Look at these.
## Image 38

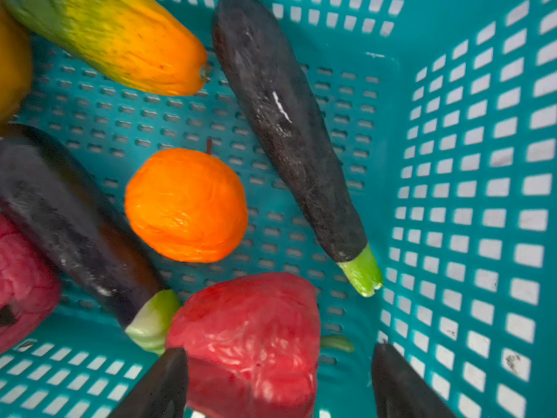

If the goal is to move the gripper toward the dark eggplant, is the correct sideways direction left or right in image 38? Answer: left
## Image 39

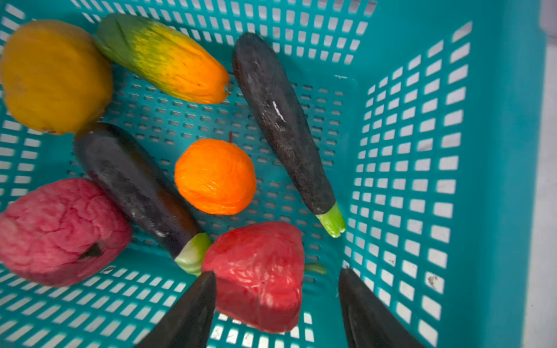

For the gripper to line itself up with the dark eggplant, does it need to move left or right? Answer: left
